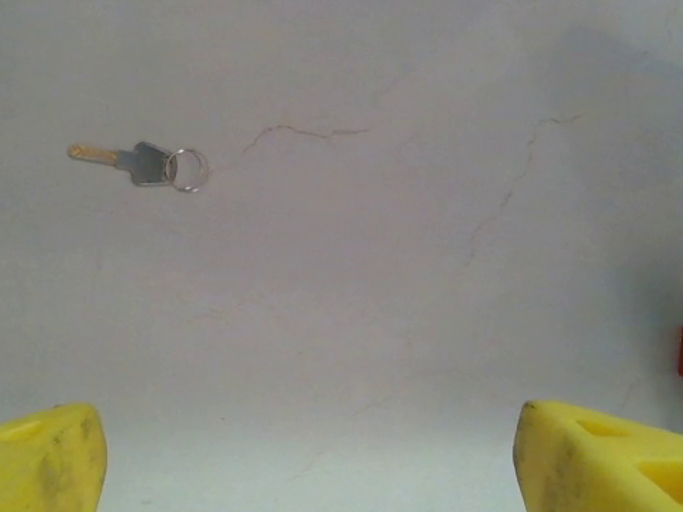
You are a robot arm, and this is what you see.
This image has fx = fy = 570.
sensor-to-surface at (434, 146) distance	39 centimetres
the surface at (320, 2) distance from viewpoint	37 centimetres
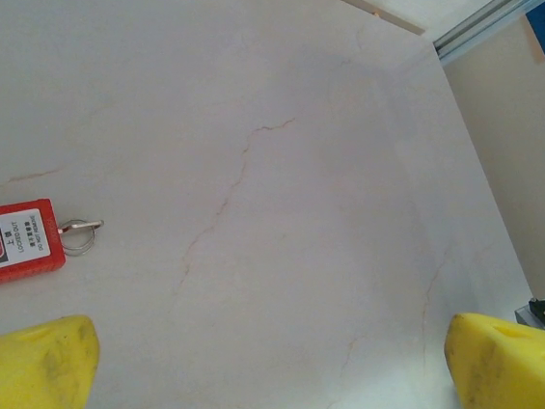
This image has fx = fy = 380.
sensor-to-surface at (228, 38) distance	37 centimetres
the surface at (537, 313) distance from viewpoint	40 centimetres
